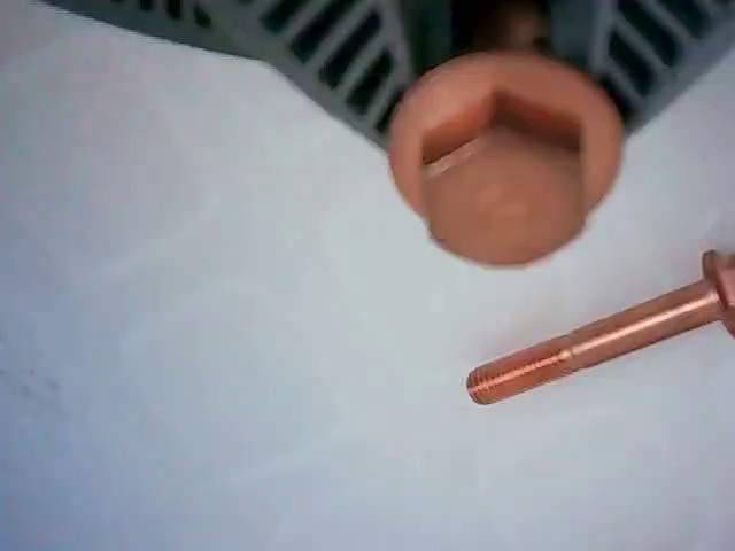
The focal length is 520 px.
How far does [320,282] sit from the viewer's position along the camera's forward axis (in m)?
0.245

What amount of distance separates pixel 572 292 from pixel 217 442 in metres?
0.186

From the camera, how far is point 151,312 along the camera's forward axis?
0.224m

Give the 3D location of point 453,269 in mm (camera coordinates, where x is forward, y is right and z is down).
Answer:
(261, 49, 0)

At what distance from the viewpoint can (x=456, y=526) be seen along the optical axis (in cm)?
21.9

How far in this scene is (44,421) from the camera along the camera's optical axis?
7.89 inches

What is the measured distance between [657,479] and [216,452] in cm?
20.2

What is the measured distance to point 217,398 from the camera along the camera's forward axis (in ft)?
0.712

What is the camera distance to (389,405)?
23.1cm

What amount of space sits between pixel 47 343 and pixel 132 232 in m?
0.057

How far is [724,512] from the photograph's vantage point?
24.6 cm

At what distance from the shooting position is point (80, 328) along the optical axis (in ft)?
0.705

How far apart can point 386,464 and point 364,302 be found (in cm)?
7.2

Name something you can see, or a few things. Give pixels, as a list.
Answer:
- loose bolt [596, 342]

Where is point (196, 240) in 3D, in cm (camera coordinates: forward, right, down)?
(23.9, -7.2, -1.3)
